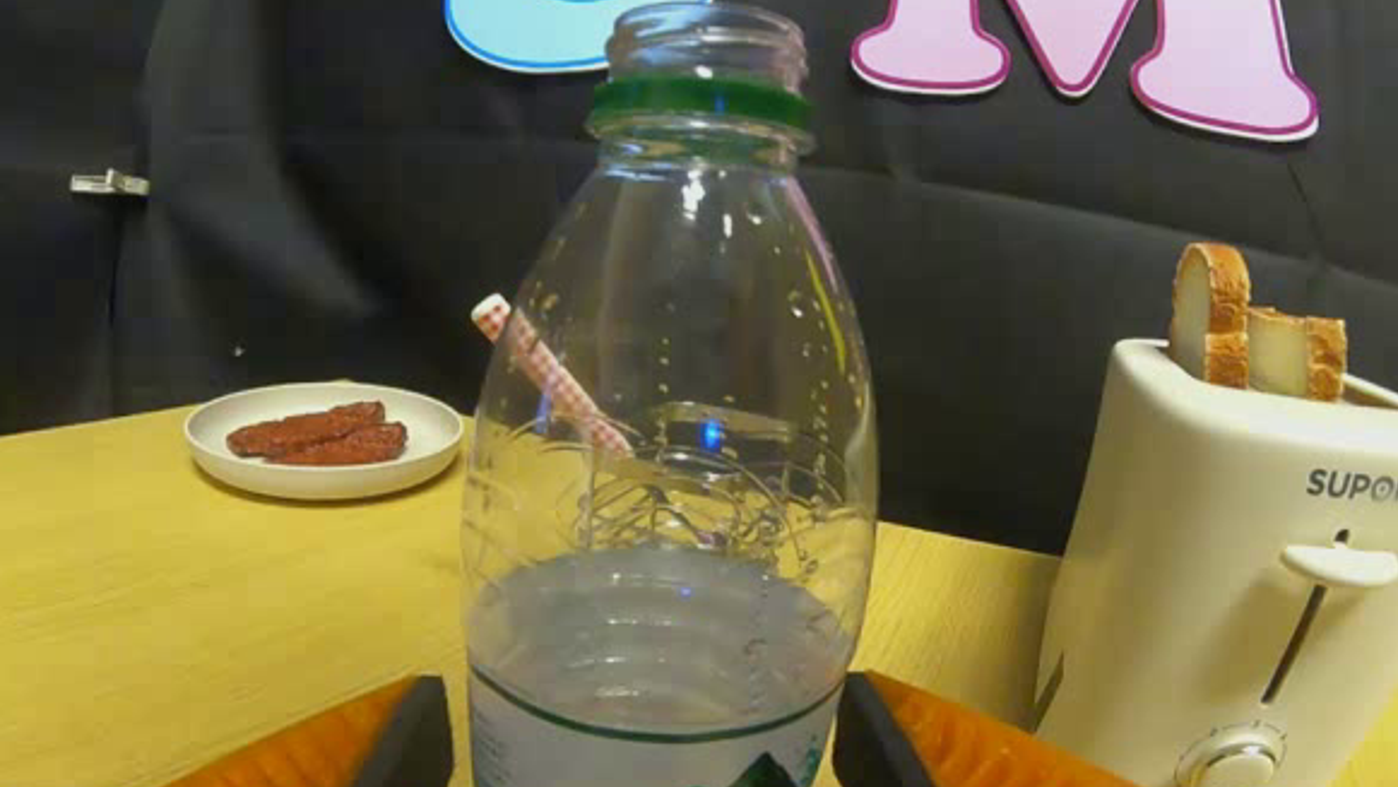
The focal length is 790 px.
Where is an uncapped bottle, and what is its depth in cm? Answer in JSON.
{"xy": [672, 530], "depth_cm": 10.3}
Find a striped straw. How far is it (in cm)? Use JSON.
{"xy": [547, 371], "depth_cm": 10.9}
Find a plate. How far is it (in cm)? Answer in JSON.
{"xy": [326, 482], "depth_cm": 44.9}
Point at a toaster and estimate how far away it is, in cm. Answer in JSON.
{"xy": [1257, 566], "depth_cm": 14.8}
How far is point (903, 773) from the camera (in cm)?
10.1
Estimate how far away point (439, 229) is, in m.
0.720
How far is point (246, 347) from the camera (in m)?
0.901
